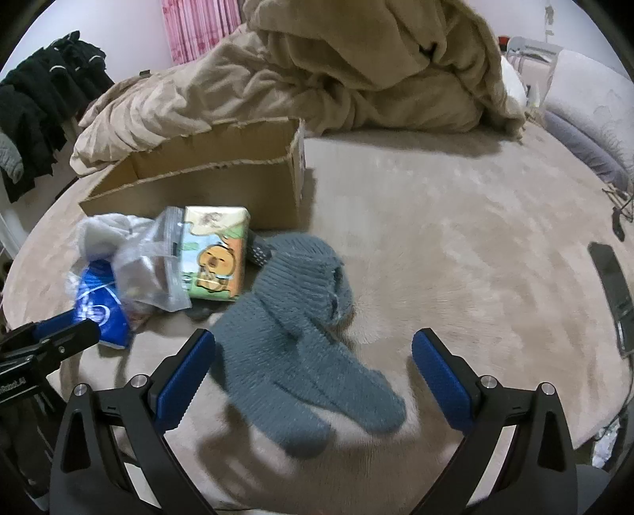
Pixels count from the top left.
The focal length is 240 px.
Input: closer one? pixel x=305, y=140 / pixel x=305, y=365
A. pixel x=305, y=140 B. pixel x=305, y=365
Output: B
Input: Which is closer to where the photo was taken from, pixel x=364, y=376 or pixel x=270, y=75?
A. pixel x=364, y=376 B. pixel x=270, y=75
Output: A
Input: Tell me how far it is between pixel x=305, y=140 and pixel x=499, y=346.
A. 36.9 cm B. 70.9 cm
Output: A
Input: Say the depth of pixel x=226, y=446.
A. 10.8 cm B. 50.4 cm C. 23.4 cm D. 5.0 cm
Output: A
